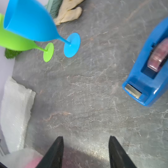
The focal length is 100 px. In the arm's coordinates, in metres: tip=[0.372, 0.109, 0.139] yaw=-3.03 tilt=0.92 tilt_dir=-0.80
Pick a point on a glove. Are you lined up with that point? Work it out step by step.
Glove: pixel (70, 11)
Going straight down, the gripper lands at: (129, 126)
Offset right in the image ≈ -0.157 m
Offset up in the image ≈ 0.324 m
Image right, in the arm's axes = (cos(yaw), sin(yaw)) = (cos(-3.03), sin(-3.03)) = (-0.994, -0.111)
Image up, in the arm's axes = (-sin(yaw), cos(yaw)) = (0.111, -0.994)
Move = offset right × image right + offset up × image up = -0.157 × (-0.994, -0.111) + 0.324 × (0.111, -0.994) = (0.192, -0.305) m
New position = tip + move = (0.372, 0.109) + (0.192, -0.305) = (0.564, -0.196) m
Length of the move = √(0.192² + (-0.305)²) = 0.360 m
Lined up (within 0.02 m)? 0.360 ≥ 0.02, so no
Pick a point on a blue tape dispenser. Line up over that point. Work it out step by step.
Blue tape dispenser: pixel (166, 61)
Going straight down, the gripper lands at: (129, 126)
Offset right in the image ≈ 0.066 m
Offset up in the image ≈ 0.085 m
Image right, in the arm's axes = (cos(yaw), sin(yaw)) = (cos(-3.03), sin(-3.03)) = (-0.994, -0.111)
Image up, in the arm's axes = (-sin(yaw), cos(yaw)) = (0.111, -0.994)
Move = offset right × image right + offset up × image up = 0.066 × (-0.994, -0.111) + 0.085 × (0.111, -0.994) = (-0.056, -0.092) m
New position = tip + move = (0.372, 0.109) + (-0.056, -0.092) = (0.316, 0.017) m
Length of the move = √((-0.056)² + (-0.092)²) = 0.108 m
Lined up before moving (within 0.02 m)? 0.108 ≥ 0.02, so no
